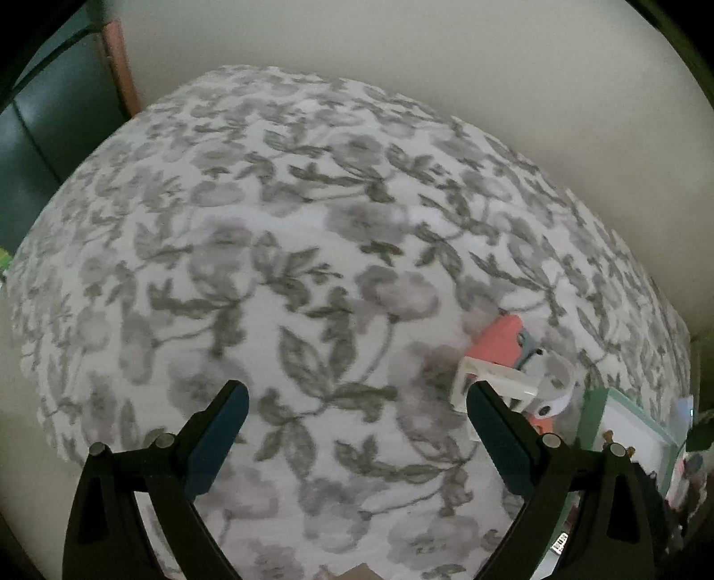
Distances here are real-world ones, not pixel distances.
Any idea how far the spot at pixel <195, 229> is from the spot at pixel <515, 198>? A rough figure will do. 14 inches
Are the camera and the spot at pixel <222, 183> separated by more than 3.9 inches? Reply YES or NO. YES
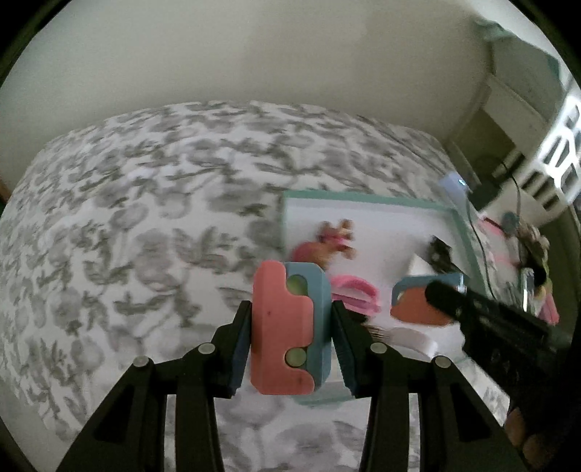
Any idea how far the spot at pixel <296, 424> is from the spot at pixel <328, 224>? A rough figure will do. 9 inches
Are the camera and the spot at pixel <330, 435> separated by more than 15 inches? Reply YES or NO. NO
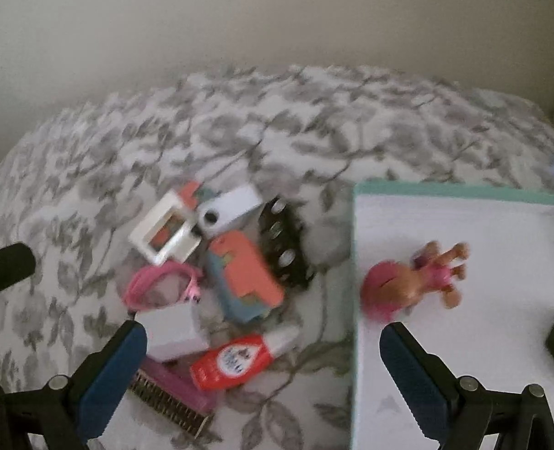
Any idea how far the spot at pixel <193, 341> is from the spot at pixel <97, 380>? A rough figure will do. 4 inches
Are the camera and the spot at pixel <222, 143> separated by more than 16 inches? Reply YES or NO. NO
